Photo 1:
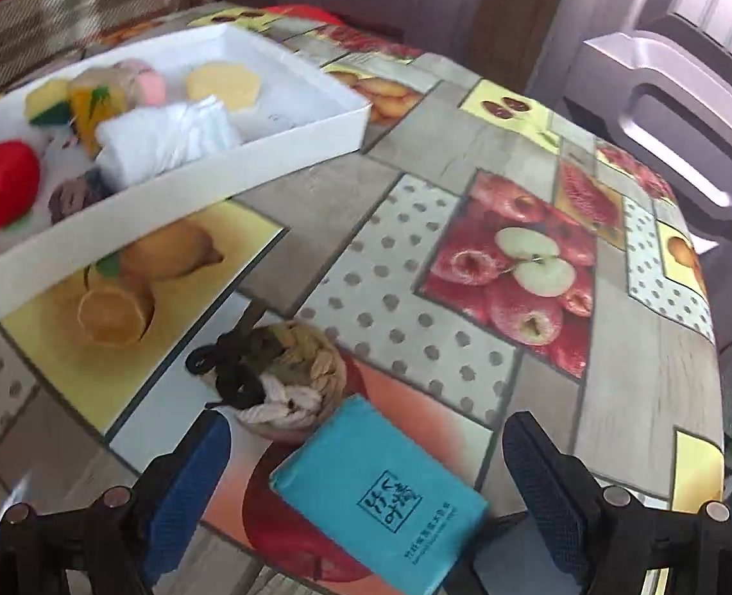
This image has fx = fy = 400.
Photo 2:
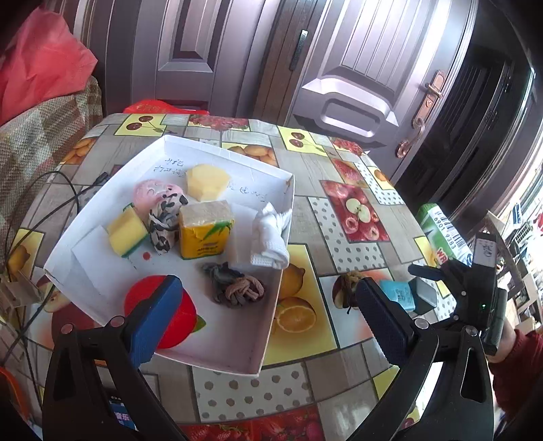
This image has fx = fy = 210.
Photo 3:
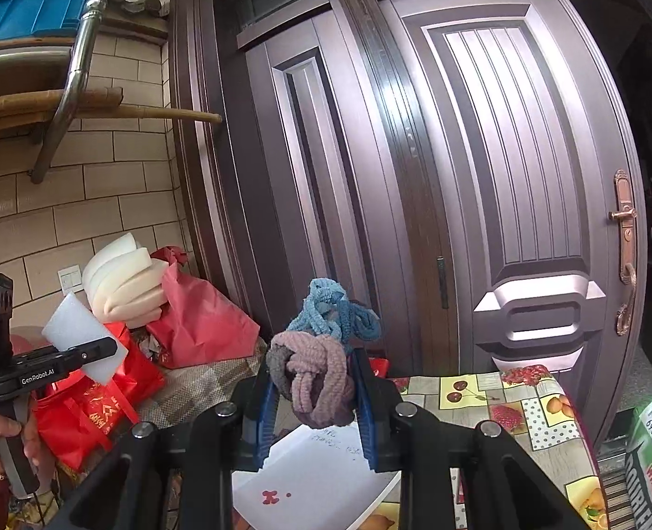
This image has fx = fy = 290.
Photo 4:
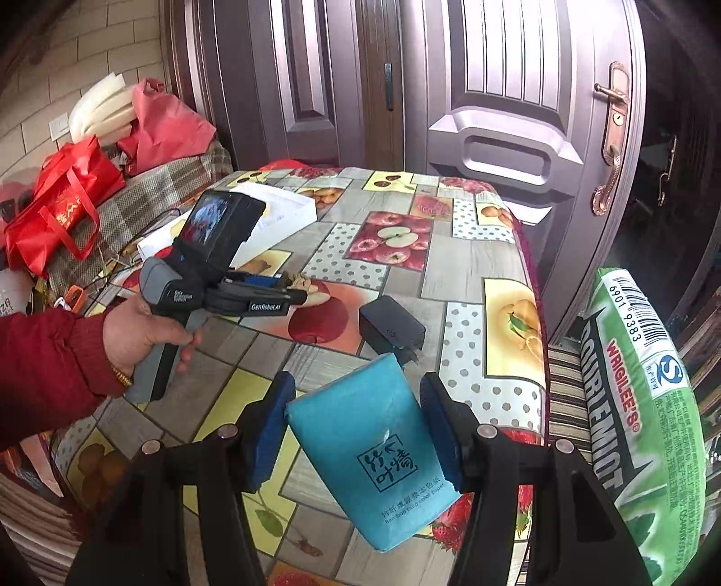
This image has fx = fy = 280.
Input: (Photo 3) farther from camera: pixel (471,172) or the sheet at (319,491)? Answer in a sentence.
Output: Pixel (471,172) is the farther one.
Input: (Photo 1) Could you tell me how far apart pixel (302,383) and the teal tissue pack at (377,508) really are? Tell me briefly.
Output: About 6.2 centimeters apart.
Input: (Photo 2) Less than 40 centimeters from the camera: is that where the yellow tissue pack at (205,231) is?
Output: Yes
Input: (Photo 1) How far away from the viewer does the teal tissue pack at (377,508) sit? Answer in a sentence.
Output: The camera is 13.0 centimeters from the teal tissue pack at (377,508).
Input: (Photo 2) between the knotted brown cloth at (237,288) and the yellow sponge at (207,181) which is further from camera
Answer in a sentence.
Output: The yellow sponge is farther.
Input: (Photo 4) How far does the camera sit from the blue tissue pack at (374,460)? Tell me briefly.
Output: 9.2 centimeters, roughly.
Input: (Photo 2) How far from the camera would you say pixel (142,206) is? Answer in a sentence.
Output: It's roughly 22.2 centimeters from the lens.
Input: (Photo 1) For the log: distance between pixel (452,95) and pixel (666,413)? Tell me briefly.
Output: Best guess: 39.0 centimeters.
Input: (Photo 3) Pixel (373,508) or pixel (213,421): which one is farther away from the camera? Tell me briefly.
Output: Farther: pixel (373,508)
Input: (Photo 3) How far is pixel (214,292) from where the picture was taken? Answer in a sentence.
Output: It's roughly 82.2 centimeters from the lens.
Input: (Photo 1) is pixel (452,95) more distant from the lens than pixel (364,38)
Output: No
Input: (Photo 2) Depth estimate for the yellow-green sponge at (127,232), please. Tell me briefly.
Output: Roughly 17.6 centimeters.
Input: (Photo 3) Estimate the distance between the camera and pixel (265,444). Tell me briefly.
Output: 6.9 centimeters, roughly.
